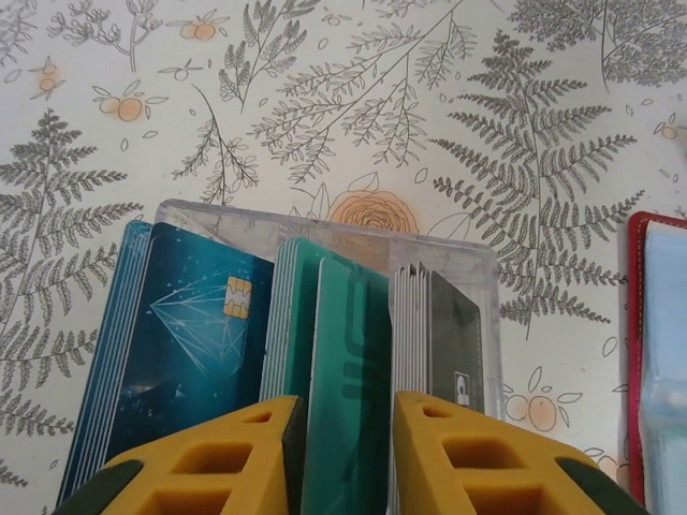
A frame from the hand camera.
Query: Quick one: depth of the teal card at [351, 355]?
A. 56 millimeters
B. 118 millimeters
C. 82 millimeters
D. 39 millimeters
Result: B
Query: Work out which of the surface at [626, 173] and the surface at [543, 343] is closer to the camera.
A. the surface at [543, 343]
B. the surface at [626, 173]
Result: A
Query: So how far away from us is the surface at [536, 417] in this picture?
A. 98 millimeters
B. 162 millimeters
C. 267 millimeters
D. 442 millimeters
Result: B
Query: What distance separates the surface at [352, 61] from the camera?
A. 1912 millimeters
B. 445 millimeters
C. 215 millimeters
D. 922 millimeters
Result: C
